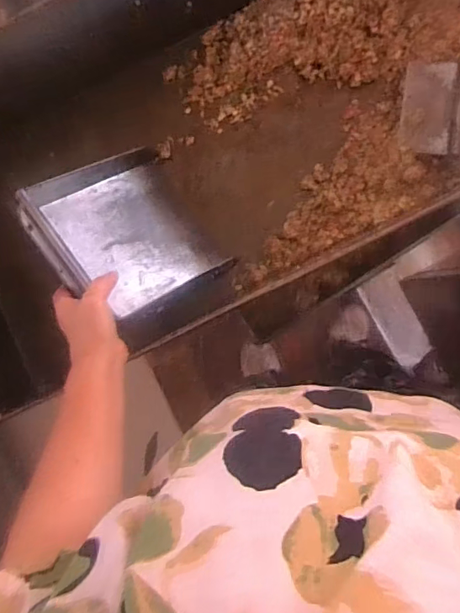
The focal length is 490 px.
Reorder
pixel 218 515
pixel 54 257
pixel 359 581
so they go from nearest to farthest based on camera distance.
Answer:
pixel 359 581
pixel 218 515
pixel 54 257

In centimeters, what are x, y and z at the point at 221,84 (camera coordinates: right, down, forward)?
(-1.4, -35.9, 77.1)

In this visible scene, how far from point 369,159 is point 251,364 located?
0.77 m

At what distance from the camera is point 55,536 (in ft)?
1.44

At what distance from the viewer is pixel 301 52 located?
751 mm

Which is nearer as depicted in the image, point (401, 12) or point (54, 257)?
point (54, 257)

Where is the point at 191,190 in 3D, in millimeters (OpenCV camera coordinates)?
(-64, -191, 795)

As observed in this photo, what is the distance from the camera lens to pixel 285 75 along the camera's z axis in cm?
76.7

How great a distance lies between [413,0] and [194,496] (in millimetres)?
741

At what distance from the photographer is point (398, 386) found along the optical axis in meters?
0.74

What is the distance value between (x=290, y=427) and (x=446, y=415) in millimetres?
155

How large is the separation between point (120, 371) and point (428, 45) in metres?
0.64

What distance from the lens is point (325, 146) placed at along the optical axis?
80.3 centimetres

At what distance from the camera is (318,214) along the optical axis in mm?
746

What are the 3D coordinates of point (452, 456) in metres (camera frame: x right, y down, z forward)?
(0.138, 0.092, 0.314)

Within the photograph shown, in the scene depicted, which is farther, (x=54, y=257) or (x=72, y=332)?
(x=54, y=257)

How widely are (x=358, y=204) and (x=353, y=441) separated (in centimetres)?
48.6

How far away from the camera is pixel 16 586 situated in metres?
0.32

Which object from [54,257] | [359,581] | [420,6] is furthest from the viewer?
[420,6]

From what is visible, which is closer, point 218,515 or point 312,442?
point 218,515

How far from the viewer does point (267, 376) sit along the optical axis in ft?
4.53

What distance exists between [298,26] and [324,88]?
102 millimetres

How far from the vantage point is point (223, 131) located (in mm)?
789
